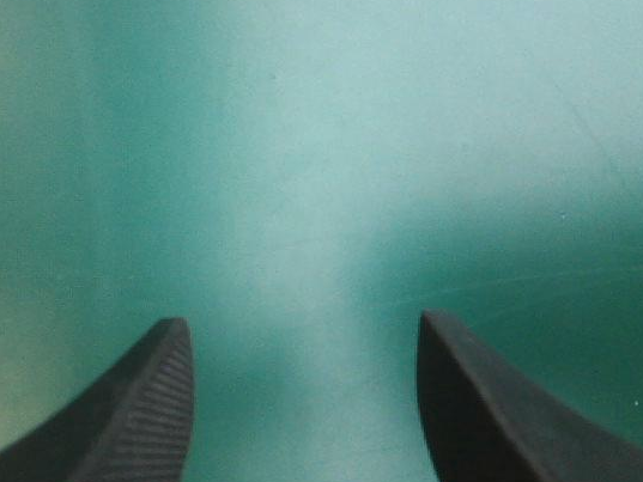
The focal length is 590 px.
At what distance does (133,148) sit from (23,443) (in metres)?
0.171

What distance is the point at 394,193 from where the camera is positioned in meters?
0.249

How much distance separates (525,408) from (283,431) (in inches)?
6.23

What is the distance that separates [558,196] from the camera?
0.261m

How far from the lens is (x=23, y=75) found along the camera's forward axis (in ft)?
0.751

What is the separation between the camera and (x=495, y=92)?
0.264 metres

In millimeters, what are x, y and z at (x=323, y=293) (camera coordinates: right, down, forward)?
(1, 21, 238)

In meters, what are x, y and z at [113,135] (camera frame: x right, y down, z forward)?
(-0.083, -0.042, 0.232)

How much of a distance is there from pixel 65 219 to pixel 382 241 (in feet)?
0.410

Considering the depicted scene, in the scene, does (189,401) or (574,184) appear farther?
(574,184)

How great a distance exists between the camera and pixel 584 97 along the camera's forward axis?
271mm

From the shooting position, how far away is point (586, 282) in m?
0.258

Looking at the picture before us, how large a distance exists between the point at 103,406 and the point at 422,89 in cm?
20.9

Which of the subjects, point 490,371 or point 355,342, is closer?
point 490,371

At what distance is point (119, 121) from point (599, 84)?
213 millimetres

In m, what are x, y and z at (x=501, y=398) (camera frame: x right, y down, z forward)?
(0.025, 0.022, 0.086)

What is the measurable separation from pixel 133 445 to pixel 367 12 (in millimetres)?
222

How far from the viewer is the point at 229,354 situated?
228mm

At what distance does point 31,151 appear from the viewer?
0.740 feet

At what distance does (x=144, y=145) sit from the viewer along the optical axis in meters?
0.233
